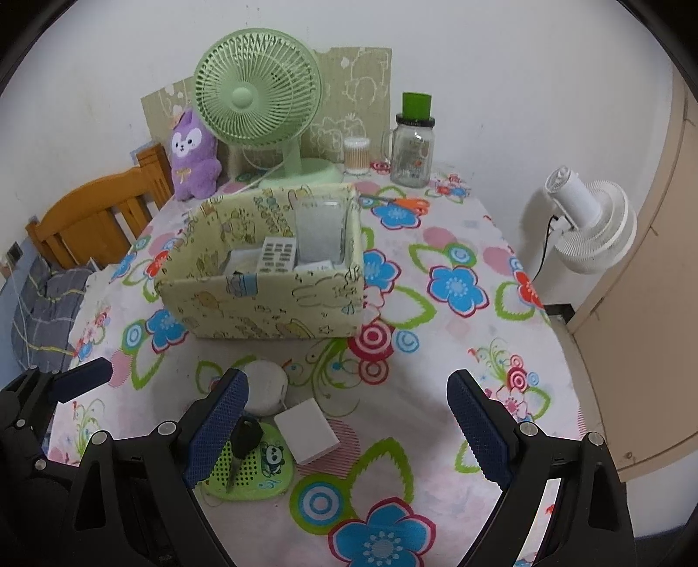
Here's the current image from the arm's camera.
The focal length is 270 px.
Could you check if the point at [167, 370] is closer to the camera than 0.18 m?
no

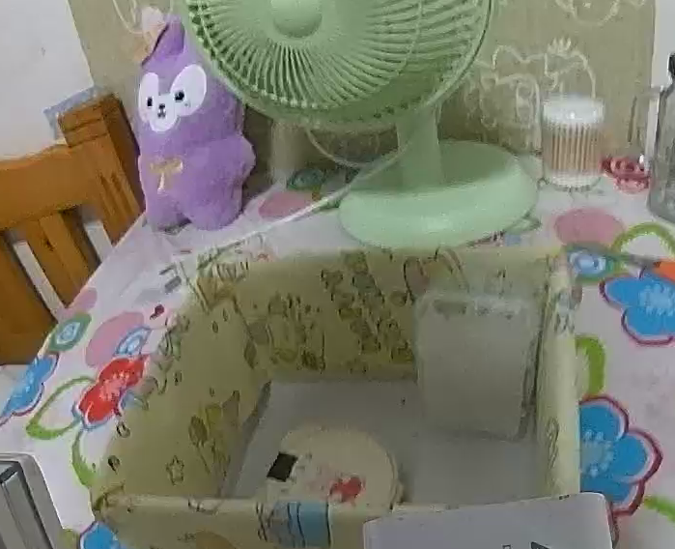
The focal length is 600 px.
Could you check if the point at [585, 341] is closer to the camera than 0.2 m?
no

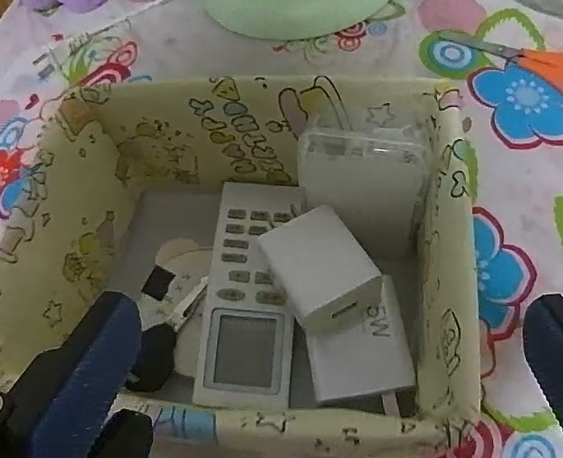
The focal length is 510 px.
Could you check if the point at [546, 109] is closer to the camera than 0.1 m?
no

